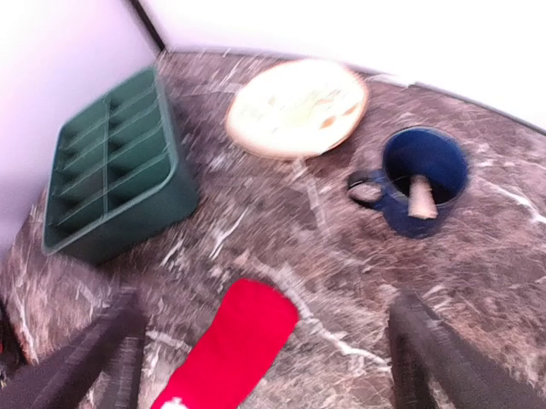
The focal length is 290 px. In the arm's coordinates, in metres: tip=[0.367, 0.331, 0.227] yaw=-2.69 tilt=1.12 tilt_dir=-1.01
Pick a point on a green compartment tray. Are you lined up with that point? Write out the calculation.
Green compartment tray: pixel (122, 185)
Spot straight below the gripper: (318, 339)
Offset right in the image: about -0.237 m
Offset up in the image: about 0.181 m
Image right, in the arm's axes = (cos(yaw), sin(yaw)) = (cos(-2.69), sin(-2.69)) = (-0.900, -0.436)
Image up, in the arm's axes = (-sin(yaw), cos(yaw)) = (0.436, -0.900)
Move = offset right * image right + offset up * image up = -0.237 * (-0.900, -0.436) + 0.181 * (0.436, -0.900) = (0.292, -0.060) m
Goal = tip + move = (0.367, 0.331) + (0.292, -0.060) = (0.659, 0.271) m
Distance to move = sqrt(0.292^2 + (-0.060)^2) = 0.298 m
Lined up (within 0.02 m)? 0.298 >= 0.02, so no
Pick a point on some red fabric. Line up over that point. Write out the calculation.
Red fabric: pixel (254, 321)
Spot straight below the gripper: (318, 339)
Offset right in the image: about -0.064 m
Offset up in the image: about 0.020 m
Image right, in the arm's axes = (cos(yaw), sin(yaw)) = (cos(-2.69), sin(-2.69)) = (-0.900, -0.436)
Image up, in the arm's axes = (-sin(yaw), cos(yaw)) = (0.436, -0.900)
Move = offset right * image right + offset up * image up = -0.064 * (-0.900, -0.436) + 0.020 * (0.436, -0.900) = (0.066, 0.010) m
Goal = tip + move = (0.367, 0.331) + (0.066, 0.010) = (0.433, 0.341) m
Distance to move = sqrt(0.066^2 + 0.010^2) = 0.067 m
Already lined up (within 0.02 m)? 0.067 >= 0.02, so no
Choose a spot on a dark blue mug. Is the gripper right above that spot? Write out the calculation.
Dark blue mug: pixel (423, 151)
Spot straight below the gripper: (318, 339)
Offset right in the image: about 0.126 m
Offset up in the image: about 0.163 m
Image right, in the arm's axes = (cos(yaw), sin(yaw)) = (cos(-2.69), sin(-2.69)) = (-0.900, -0.436)
Image up, in the arm's axes = (-sin(yaw), cos(yaw)) = (0.436, -0.900)
Move = offset right * image right + offset up * image up = 0.126 * (-0.900, -0.436) + 0.163 * (0.436, -0.900) = (-0.042, -0.202) m
Goal = tip + move = (0.367, 0.331) + (-0.042, -0.202) = (0.325, 0.129) m
Distance to move = sqrt((-0.042)^2 + (-0.202)^2) = 0.206 m
Lined up (within 0.02 m)? 0.206 >= 0.02, so no
